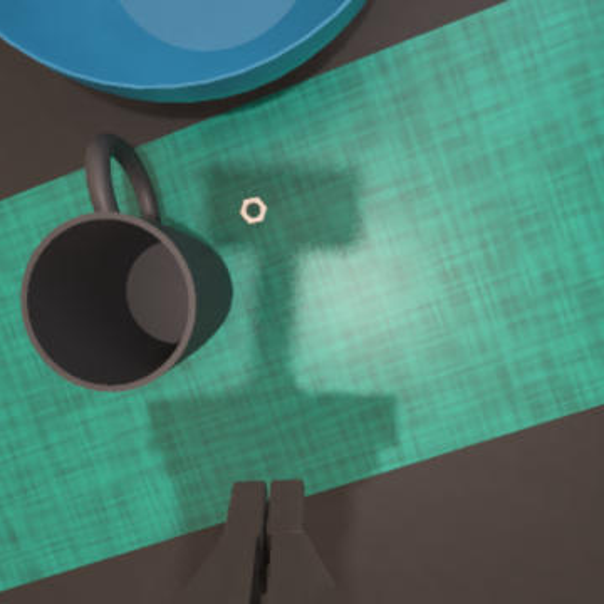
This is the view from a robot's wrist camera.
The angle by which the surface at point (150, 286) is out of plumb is 90 degrees.
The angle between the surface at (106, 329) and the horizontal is 87 degrees.
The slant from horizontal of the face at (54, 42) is 61 degrees.
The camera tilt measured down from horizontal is 85 degrees.
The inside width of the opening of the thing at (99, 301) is 6.5 centimetres.
